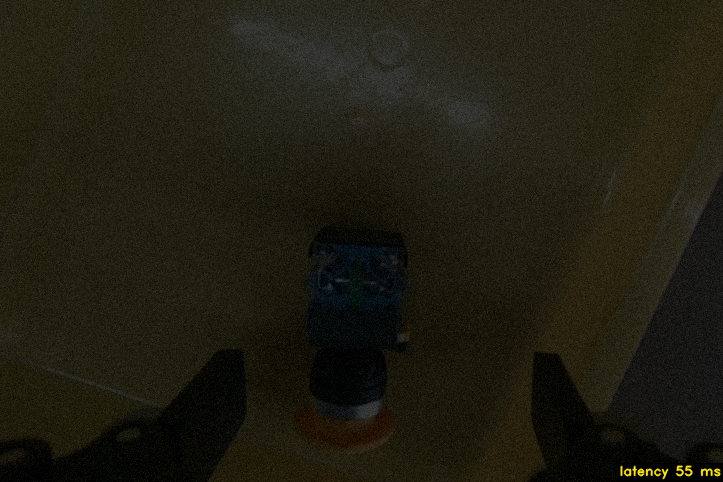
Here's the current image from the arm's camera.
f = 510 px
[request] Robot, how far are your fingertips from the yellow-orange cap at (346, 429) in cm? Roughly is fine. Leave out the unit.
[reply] 5
